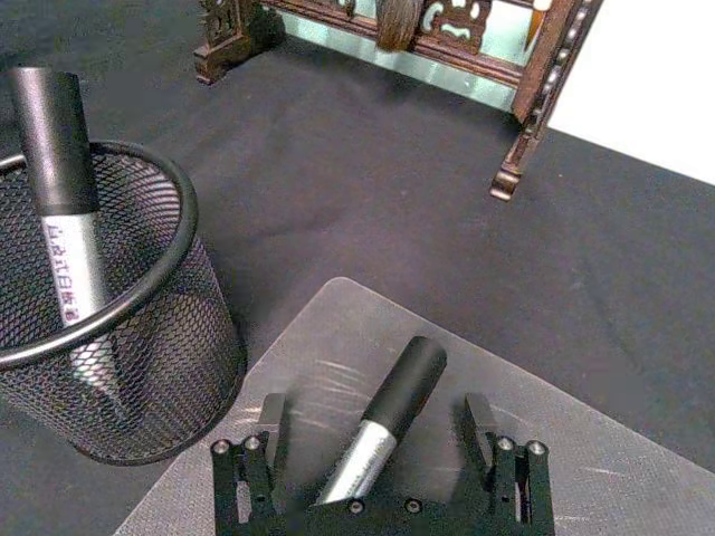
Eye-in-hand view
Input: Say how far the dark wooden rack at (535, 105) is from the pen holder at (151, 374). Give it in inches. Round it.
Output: 9 in
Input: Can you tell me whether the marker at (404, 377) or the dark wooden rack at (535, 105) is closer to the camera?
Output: the marker
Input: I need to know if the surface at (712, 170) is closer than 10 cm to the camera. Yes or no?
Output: no
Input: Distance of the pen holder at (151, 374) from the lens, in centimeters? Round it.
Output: 14 cm
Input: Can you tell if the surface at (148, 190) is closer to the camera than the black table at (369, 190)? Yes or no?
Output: yes
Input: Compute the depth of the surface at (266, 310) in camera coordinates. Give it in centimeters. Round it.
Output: 23 cm
